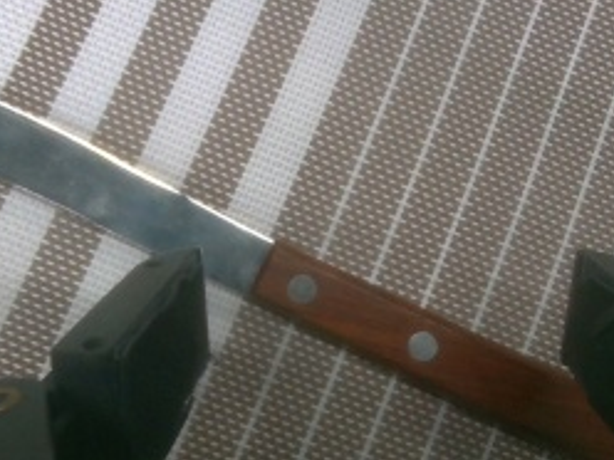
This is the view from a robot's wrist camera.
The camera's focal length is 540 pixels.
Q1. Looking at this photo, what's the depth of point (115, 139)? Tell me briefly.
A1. Somewhere near 5.0 inches.

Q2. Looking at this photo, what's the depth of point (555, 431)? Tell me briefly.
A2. Somewhere near 4.1 inches.

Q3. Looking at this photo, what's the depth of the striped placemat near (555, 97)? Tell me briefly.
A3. Somewhere near 5.2 inches.

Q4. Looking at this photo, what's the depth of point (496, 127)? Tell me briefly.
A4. Somewhere near 5.2 inches.

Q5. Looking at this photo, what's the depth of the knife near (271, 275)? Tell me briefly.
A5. Somewhere near 4.7 inches.

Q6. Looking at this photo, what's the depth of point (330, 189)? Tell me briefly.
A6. Somewhere near 5.0 inches.

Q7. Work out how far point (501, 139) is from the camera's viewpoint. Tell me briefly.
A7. Looks like 5.2 inches.

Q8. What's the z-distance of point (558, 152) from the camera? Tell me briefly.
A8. Depth: 5.2 inches.

